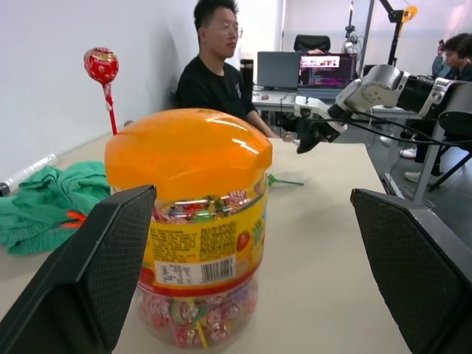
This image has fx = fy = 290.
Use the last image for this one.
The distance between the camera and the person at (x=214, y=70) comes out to 110.7 centimeters.
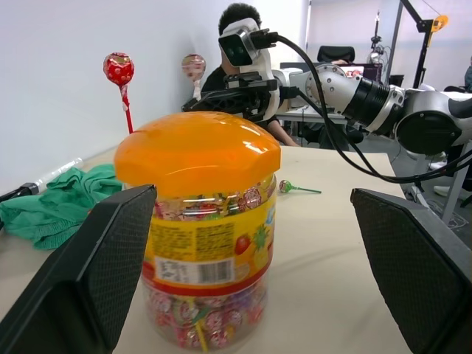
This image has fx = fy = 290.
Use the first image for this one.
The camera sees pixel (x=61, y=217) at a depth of 39.3 centimeters.
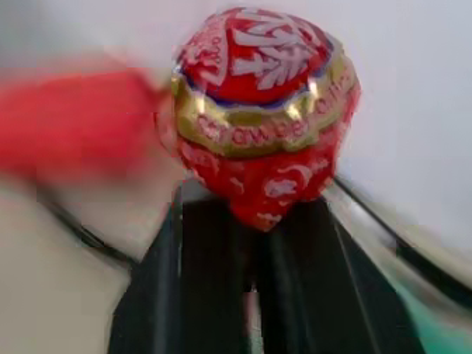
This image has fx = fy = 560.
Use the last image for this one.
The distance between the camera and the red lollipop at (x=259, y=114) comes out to 6.7 centimeters.
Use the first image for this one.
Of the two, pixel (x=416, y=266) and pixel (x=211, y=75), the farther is pixel (x=211, y=75).
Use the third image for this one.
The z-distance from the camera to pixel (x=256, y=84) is 6.7 centimeters.
